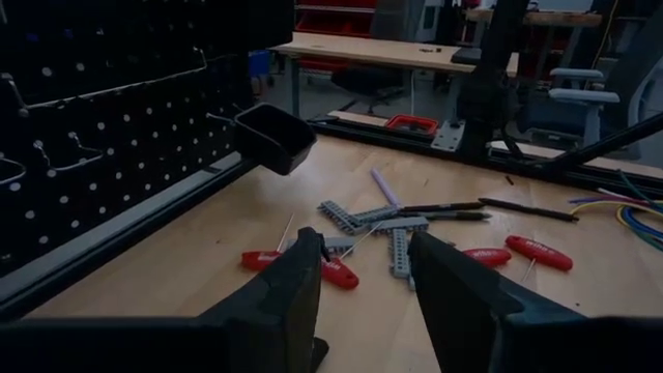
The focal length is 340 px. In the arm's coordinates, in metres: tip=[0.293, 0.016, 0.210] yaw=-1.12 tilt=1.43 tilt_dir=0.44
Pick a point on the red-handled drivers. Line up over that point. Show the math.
Red-handled drivers: at (340, 275)
Where the gripper would land: below the image
Error right in the image ≈ 0.013 m
Error up in the image ≈ 0.204 m
Image right, in the arm's axes = (cos(yaw), sin(yaw)) = (cos(-1.12), sin(-1.12)) = (0.436, -0.900)
Image up, in the arm's axes = (-sin(yaw), cos(yaw)) = (0.900, 0.436)
Move = error right · image right + error up · image up = 0.013 · (0.436, -0.900) + 0.204 · (0.900, 0.436) = (0.189, 0.077) m
Goal = tip + move = (0.293, 0.016) + (0.189, 0.077) = (0.482, 0.093) m
Distance to move = √(0.189² + 0.077²) = 0.204 m
Already lined up (within 0.02 m)? 0.204 ≥ 0.02, so no
